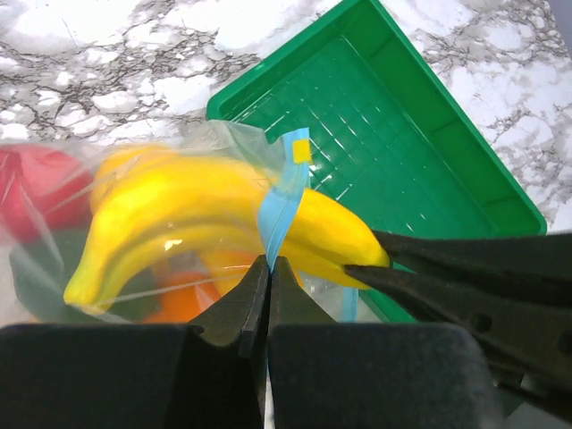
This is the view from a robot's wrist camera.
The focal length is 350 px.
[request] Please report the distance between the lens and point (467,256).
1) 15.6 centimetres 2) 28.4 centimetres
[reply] 1
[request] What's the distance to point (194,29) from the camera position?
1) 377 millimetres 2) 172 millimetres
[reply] 1
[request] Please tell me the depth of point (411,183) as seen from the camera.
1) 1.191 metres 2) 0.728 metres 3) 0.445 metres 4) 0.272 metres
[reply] 3
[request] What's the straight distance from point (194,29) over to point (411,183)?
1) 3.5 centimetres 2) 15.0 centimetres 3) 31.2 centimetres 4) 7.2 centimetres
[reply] 3
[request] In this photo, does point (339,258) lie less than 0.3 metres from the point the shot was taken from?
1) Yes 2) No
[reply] 1
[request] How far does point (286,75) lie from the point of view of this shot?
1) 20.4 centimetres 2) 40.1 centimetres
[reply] 2
